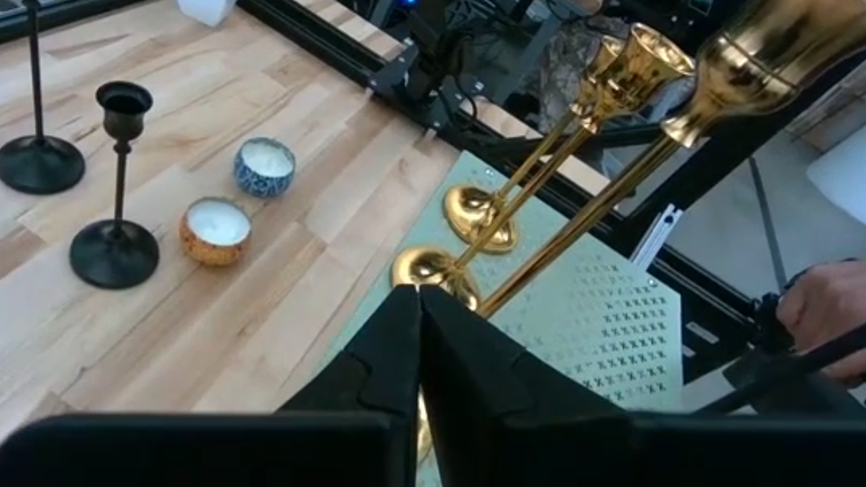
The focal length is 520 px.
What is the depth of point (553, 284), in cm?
43.3
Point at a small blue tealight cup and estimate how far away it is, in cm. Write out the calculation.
Position in the image: (263, 162)
Opposite edges: (234, 166), (295, 166)
Apparent size = 295 - 234 = 61 px
True size ≈ 6.5 cm
Distance = focal length * true size / apparent size = 520 * 6.5 / 61 = 55.4 cm
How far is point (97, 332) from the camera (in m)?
0.406
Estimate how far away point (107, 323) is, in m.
0.414
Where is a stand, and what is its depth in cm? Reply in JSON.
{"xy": [41, 165], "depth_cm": 46.9}
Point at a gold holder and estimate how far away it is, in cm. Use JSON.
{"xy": [808, 21], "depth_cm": 11.0}
